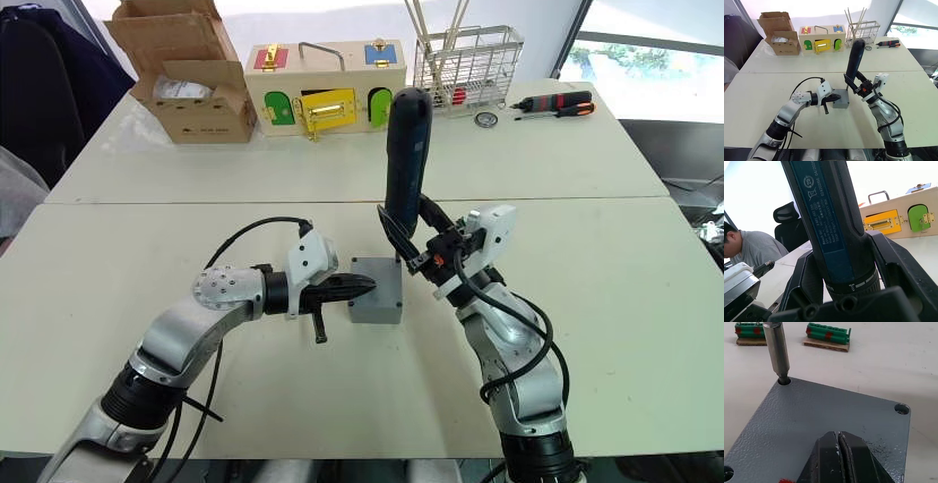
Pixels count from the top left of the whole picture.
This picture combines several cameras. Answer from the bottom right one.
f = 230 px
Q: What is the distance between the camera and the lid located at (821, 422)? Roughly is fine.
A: 4 in
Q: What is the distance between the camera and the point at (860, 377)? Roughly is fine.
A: 9 in
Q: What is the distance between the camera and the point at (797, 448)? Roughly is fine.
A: 4 in
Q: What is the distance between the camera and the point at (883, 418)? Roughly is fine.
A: 5 in
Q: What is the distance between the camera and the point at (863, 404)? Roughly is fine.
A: 5 in
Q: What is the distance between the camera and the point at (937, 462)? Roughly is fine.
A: 7 in
